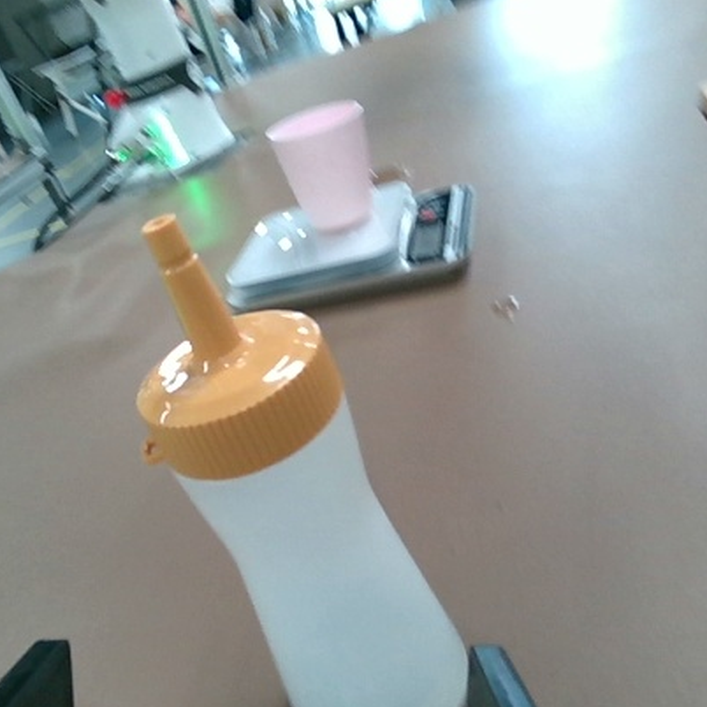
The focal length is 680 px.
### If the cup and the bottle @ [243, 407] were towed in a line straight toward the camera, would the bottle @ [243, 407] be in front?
yes

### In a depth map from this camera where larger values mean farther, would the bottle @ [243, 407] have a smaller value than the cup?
yes

